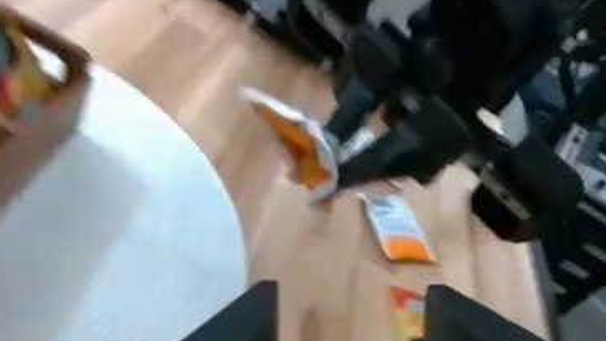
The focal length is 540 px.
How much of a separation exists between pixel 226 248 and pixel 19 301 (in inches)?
5.71

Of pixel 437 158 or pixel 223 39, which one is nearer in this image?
pixel 437 158

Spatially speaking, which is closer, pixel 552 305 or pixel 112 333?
pixel 112 333

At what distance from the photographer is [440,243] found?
55.7cm

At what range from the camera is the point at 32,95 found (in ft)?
1.19

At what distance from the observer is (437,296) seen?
98 mm

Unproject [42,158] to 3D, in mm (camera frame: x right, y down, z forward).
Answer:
(-172, -7, 359)

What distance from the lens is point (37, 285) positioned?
0.31 meters

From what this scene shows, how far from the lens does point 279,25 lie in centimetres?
69.7

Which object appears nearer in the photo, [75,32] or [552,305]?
[75,32]

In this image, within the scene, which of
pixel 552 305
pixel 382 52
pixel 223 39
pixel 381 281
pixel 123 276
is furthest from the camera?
pixel 223 39

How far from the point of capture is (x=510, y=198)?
10.89 inches

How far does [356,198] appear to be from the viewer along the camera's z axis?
1.758 ft

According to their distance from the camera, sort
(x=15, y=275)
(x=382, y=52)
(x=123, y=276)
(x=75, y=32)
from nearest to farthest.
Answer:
1. (x=382, y=52)
2. (x=15, y=275)
3. (x=123, y=276)
4. (x=75, y=32)

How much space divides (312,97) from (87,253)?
370 millimetres

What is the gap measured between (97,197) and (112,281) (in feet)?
0.23

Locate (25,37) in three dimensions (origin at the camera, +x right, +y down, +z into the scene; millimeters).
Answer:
(-186, -88, 371)

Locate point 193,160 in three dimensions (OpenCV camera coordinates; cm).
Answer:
(-9.1, -0.8, 45.4)

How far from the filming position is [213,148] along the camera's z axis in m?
0.48

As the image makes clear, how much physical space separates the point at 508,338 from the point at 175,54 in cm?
53.2

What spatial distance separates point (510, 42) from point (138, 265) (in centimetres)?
25.7

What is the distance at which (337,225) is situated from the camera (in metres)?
0.49

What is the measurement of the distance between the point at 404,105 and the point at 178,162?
221mm
